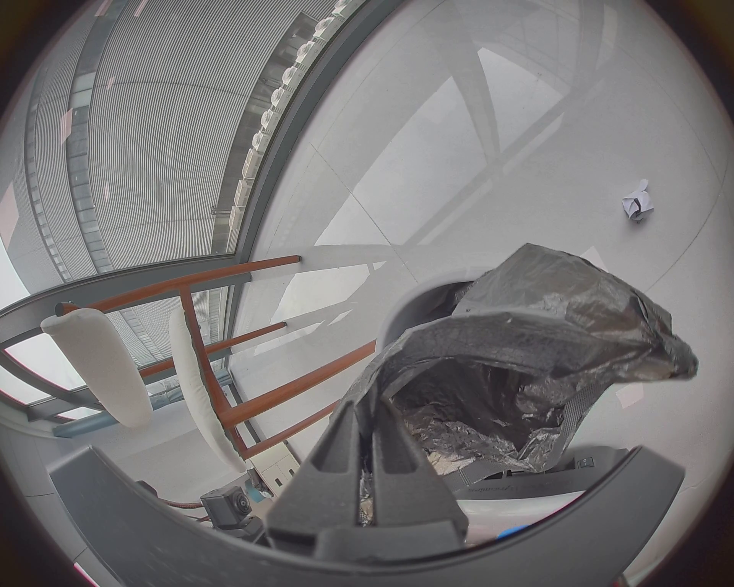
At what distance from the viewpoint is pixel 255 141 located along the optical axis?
558mm

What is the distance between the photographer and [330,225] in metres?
0.55

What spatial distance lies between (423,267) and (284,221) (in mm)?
561

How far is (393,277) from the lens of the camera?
1.496 ft

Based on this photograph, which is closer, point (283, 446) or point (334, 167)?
point (334, 167)

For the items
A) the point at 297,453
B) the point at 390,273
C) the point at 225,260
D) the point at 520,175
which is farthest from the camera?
the point at 297,453

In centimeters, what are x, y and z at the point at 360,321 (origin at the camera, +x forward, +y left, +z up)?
(54.9, 1.2, -8.0)

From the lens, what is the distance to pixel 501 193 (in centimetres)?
27.9

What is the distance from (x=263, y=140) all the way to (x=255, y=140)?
0.03 meters

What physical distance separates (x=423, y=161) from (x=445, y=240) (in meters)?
0.17

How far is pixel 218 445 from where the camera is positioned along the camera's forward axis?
0.657ft

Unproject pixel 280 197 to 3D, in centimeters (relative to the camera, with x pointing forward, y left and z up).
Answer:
(69.1, 33.2, 37.4)

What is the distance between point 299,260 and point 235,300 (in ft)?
2.97

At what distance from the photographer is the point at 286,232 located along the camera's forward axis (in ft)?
2.30

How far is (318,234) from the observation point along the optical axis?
586mm

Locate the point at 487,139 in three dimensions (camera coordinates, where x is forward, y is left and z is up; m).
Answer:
(0.263, -0.222, 0.277)

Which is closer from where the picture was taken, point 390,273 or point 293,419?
point 390,273

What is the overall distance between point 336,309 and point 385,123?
1.713ft

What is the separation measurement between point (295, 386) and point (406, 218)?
39.3 cm

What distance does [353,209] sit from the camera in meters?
0.48

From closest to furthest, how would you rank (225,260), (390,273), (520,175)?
(520,175)
(390,273)
(225,260)

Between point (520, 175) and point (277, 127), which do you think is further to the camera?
point (277, 127)

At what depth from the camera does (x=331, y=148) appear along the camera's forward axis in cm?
48.7
